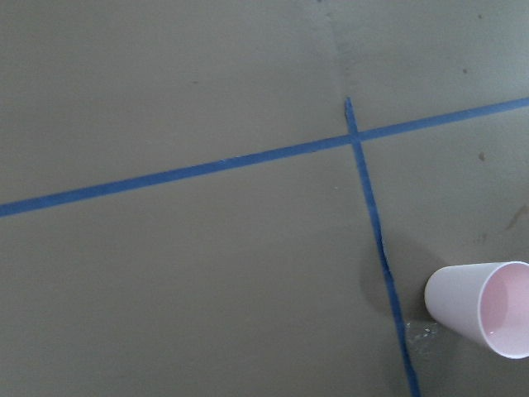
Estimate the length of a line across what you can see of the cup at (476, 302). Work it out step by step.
Real span ~ 6.5 cm
Edge pixels: (476, 264), (476, 341)
Span in the image = 341 - 264 = 77 px
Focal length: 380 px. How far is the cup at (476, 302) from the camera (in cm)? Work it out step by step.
Distance from the camera = focal length * real span / span in the image = 380 * 6.5 / 77 = 32.1 cm
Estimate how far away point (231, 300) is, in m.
0.341
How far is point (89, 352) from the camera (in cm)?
31.1
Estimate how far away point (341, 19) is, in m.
0.395
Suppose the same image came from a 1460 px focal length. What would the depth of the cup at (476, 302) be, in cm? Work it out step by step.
Distance from the camera = focal length * real span / span in the image = 1460 * 6.5 / 77 = 123.2 cm
